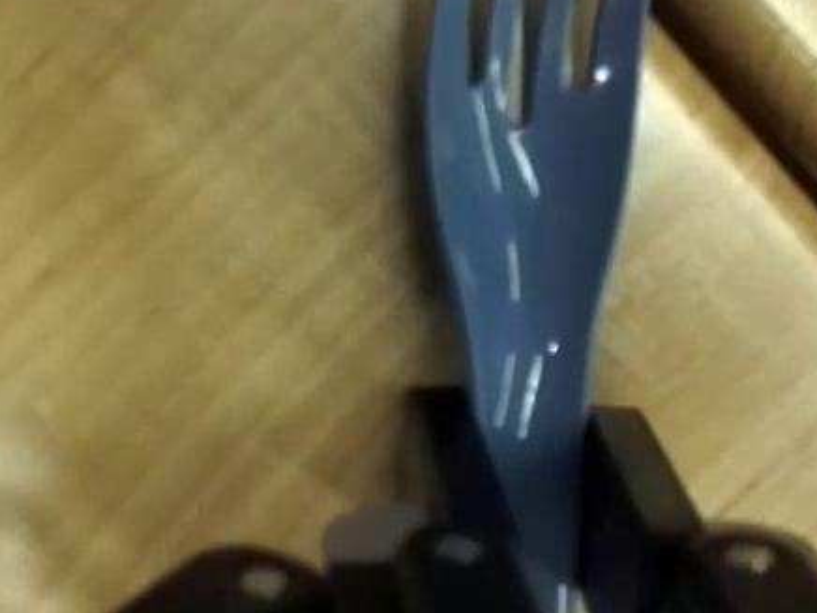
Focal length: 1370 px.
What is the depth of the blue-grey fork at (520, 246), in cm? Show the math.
True size ≈ 2.0 cm
Edge pixels: (440, 238), (611, 257)
Size in the image = sqrt((611 - 440)^2 + (257 - 238)^2) = 172 px
Distance = focal length * true size / size in the image = 1370 * 2.0 / 172 = 15.9 cm
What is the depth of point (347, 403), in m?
0.17
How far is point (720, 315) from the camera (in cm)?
17.4
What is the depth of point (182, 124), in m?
0.17
